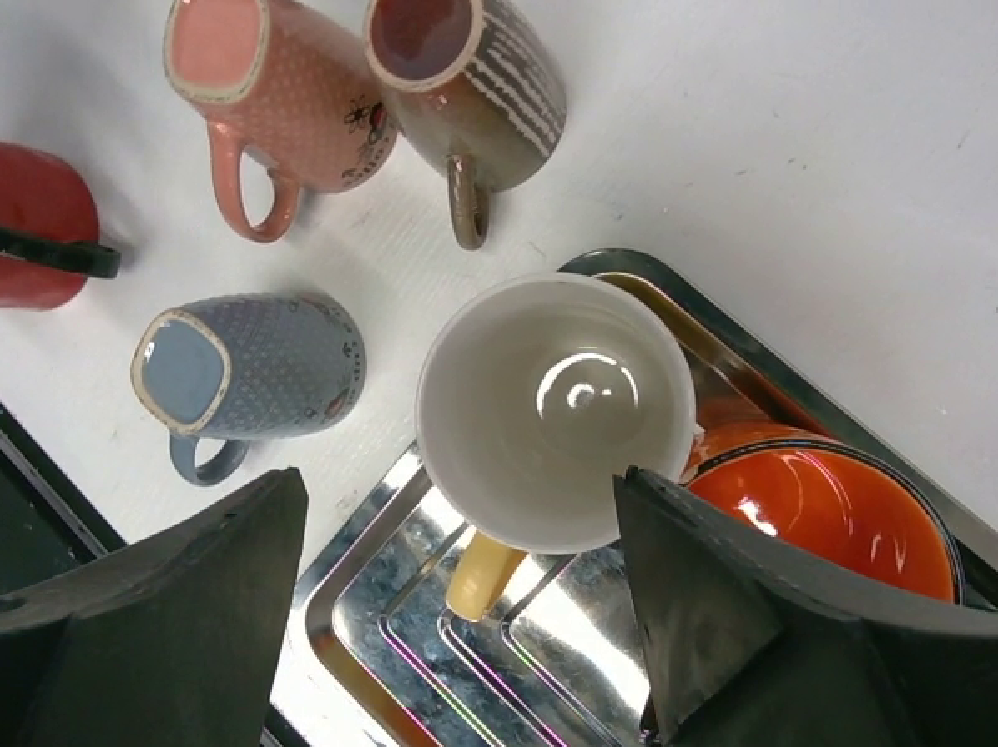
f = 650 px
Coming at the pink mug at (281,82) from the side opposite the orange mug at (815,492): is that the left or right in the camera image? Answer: Left.
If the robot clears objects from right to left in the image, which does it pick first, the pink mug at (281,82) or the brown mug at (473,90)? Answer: The brown mug.
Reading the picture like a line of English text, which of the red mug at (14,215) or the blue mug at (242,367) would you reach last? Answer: The blue mug.
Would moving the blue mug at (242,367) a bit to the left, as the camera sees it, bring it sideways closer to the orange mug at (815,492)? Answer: No.
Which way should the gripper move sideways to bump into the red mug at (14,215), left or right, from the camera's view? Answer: Left.
